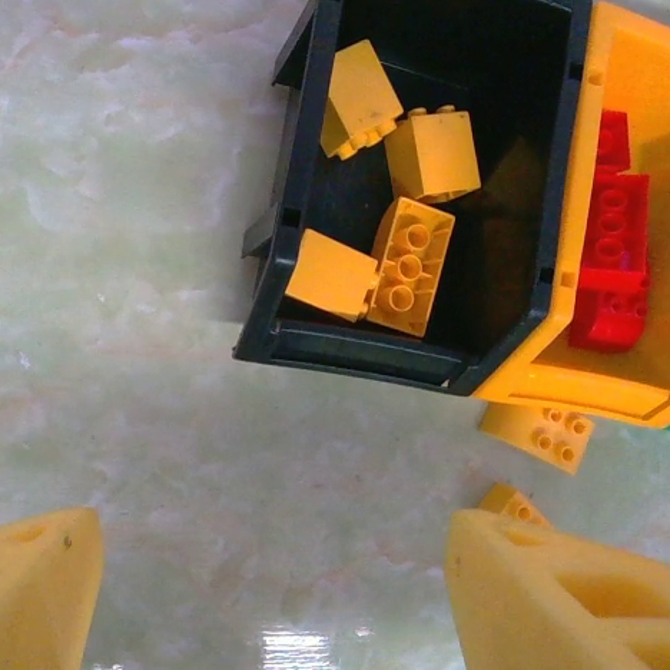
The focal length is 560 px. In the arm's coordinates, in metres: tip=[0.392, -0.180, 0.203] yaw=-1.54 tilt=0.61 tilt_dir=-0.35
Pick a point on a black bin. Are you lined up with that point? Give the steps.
Black bin: at (295, 226)
Spot straight below the gripper: (177, 406)
Error right in the picture ≈ 0.034 m
Error up in the picture ≈ 0.073 m
Picture right, in the arm's axes = (cos(yaw), sin(yaw)) = (cos(-1.54), sin(-1.54)) = (0.031, -1.000)
Picture up, in the arm's axes = (-sin(yaw), cos(yaw)) = (1.000, 0.031)
Move = error right × picture right + error up × picture up = 0.034 × (0.031, -1.000) + 0.073 × (1.000, 0.031) = (0.074, -0.032) m
New position = tip + move = (0.392, -0.180) + (0.074, -0.032) = (0.466, -0.212) m
Length of the move = √(0.074² + (-0.032)²) = 0.081 m
Lined up (within 0.02 m)? 0.081 ≥ 0.02, so no
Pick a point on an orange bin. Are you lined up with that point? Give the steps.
Orange bin: at (667, 155)
Spot straight below the gripper: (177, 406)
Error right in the picture ≈ 0.273 m
Error up in the picture ≈ 0.144 m
Picture right, in the arm's axes = (cos(yaw), sin(yaw)) = (cos(-1.54), sin(-1.54)) = (0.031, -1.000)
Picture up, in the arm's axes = (-sin(yaw), cos(yaw)) = (1.000, 0.031)
Move = error right × picture right + error up × picture up = 0.273 × (0.031, -1.000) + 0.144 × (1.000, 0.031) = (0.152, -0.269) m
New position = tip + move = (0.392, -0.180) + (0.152, -0.269) = (0.544, -0.449) m
Length of the move = √(0.152² + (-0.269)²) = 0.309 m
Lined up (within 0.02 m)? 0.309 ≥ 0.02, so no
